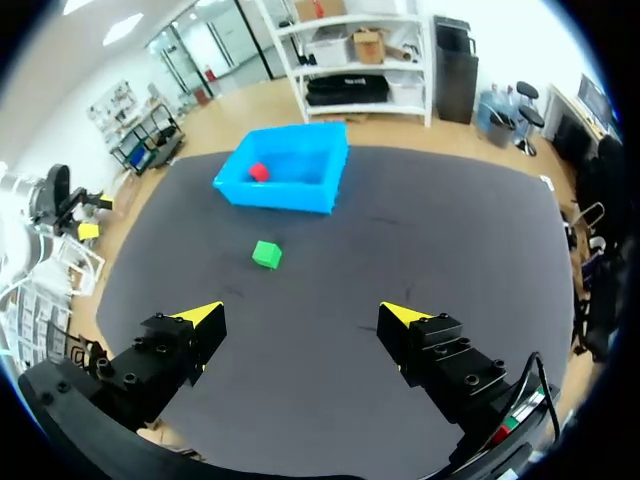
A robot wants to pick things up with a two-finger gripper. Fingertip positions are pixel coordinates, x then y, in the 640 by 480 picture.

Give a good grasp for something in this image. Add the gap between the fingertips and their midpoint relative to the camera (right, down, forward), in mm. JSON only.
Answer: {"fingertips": [[254, 277], [277, 235]], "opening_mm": 77, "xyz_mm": [-68, 36, 331]}

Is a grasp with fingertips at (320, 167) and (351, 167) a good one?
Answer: Yes

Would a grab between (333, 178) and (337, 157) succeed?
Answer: No

